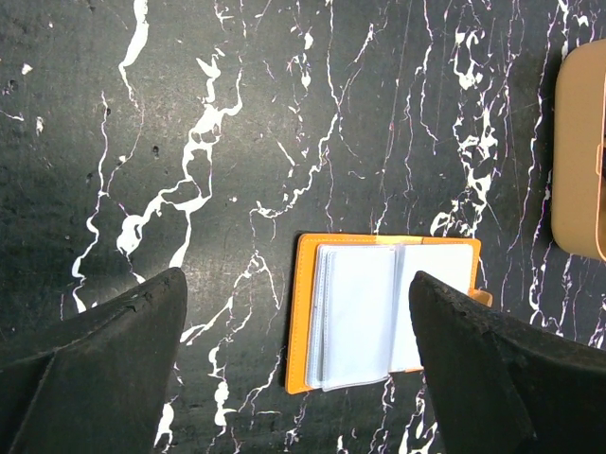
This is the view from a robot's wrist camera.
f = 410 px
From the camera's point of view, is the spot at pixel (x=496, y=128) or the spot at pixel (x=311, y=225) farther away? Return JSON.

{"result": "spot at pixel (x=496, y=128)"}

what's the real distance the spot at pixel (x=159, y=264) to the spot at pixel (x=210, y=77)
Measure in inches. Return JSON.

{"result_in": 4.0}

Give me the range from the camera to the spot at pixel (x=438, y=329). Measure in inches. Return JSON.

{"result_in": 4.6}

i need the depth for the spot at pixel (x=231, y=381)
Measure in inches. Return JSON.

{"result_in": 9.8}

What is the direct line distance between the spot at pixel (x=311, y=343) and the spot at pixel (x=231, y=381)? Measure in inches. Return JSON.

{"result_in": 2.1}

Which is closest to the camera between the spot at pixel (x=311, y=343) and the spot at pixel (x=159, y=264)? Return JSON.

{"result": "spot at pixel (x=159, y=264)"}

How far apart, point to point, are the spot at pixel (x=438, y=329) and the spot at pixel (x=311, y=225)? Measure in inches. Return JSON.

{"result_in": 5.8}

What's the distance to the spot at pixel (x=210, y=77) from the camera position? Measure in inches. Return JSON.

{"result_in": 8.5}

